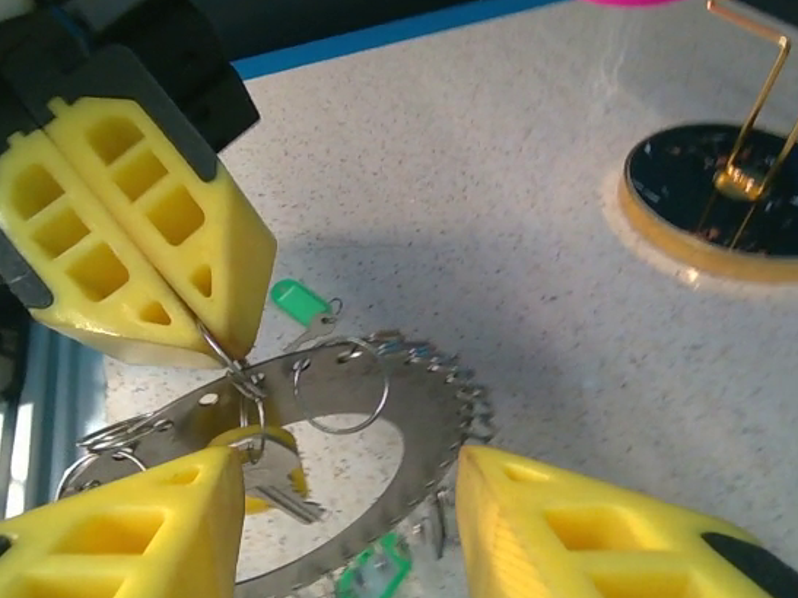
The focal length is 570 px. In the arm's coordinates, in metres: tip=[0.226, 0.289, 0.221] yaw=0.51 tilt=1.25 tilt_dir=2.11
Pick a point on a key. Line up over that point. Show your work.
Key: pixel (324, 323)
Where the gripper would land: below the picture
Error right in the picture ≈ -0.032 m
Error up in the picture ≈ 0.201 m
Picture right, in the arm's axes = (cos(yaw), sin(yaw)) = (cos(0.51), sin(0.51)) = (0.873, 0.488)
Picture up, in the arm's axes = (-sin(yaw), cos(yaw)) = (-0.488, 0.873)
Move = error right × picture right + error up × picture up = -0.032 × (0.873, 0.488) + 0.201 × (-0.488, 0.873) = (-0.126, 0.160) m
New position = tip + move = (0.226, 0.289) + (-0.126, 0.160) = (0.100, 0.449) m
Length of the move = √((-0.126)² + 0.160²) = 0.204 m
Already lined up (within 0.02 m)? 0.204 ≥ 0.02, so no
